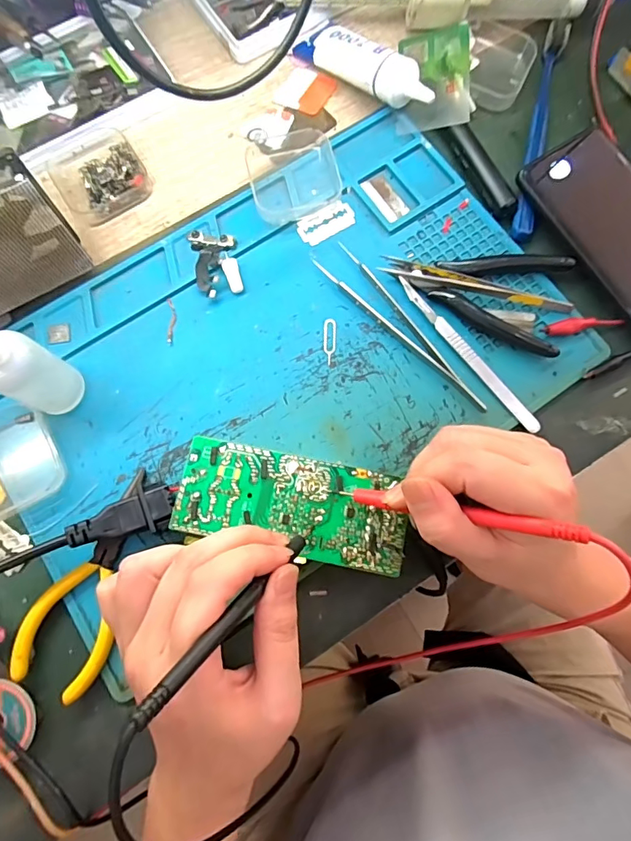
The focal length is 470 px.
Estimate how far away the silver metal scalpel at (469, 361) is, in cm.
31.2
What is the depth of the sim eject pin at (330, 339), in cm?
31.9
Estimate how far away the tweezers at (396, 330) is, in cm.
31.6
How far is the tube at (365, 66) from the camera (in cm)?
35.3
